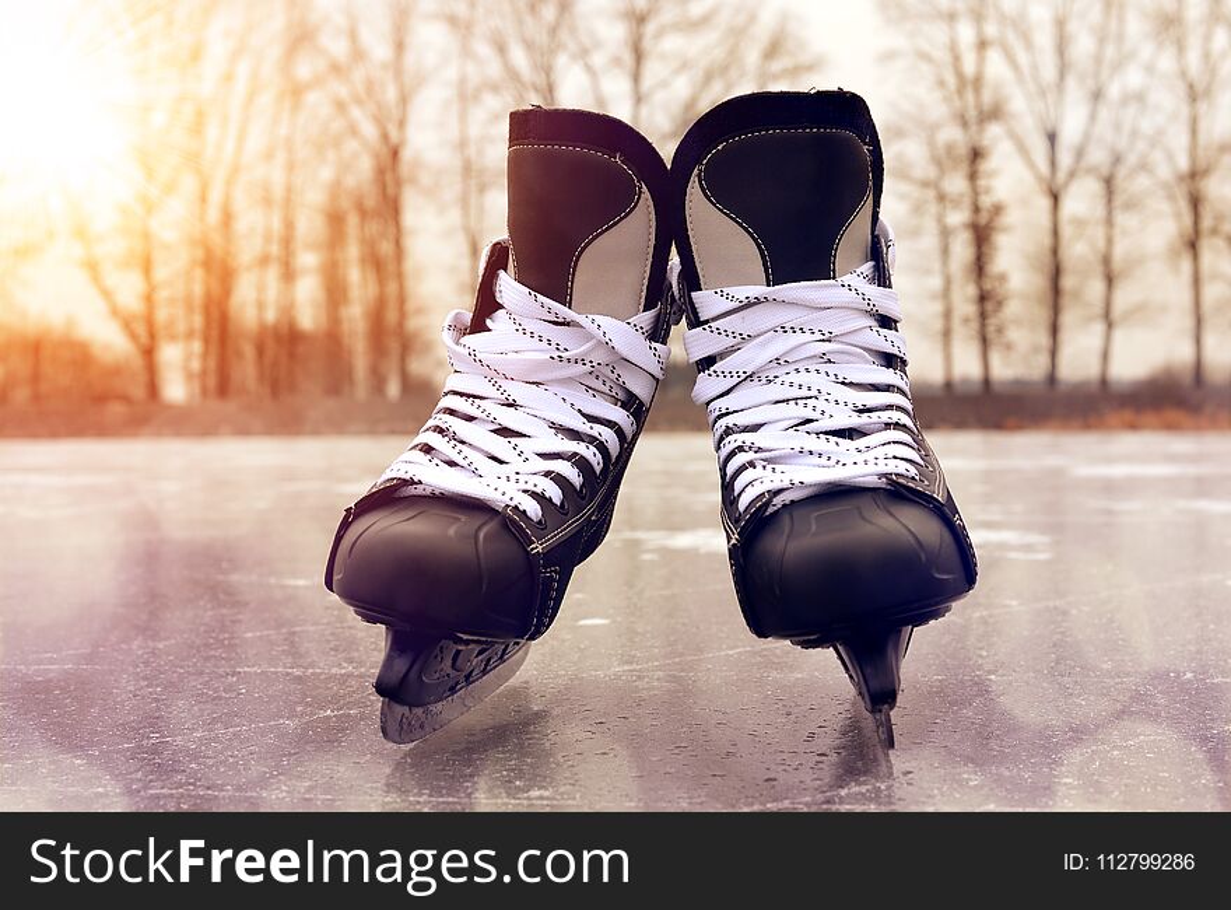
Question: How far off is the skate tongue located at (581, 209) from whoever took this picture, in meters?
Answer: Estimated at 0.881 meters.

Question: I'm wondering whether the skate tongue located at (581, 209) is less wide than 0.06 meters.
Answer: Nope.

Question: Set the gripper width for the black skate boot located at (812, 382): how wide is it, in meters?
Answer: Maybe 0.095 meters.

Question: Can you estimate how wide the pair of ice skates located at (600, 377) actually is, in meters?
Answer: Best guess: 0.314 meters.

Question: Give an estimate of the overall length of the skate toe cap located at (849, 562). Report lengths in meters.
Answer: Probably 0.088 meters.

Question: What's the real length of the black skate boot located at (812, 382), longest dimension, in meters?
Answer: That's around 0.299 meters.

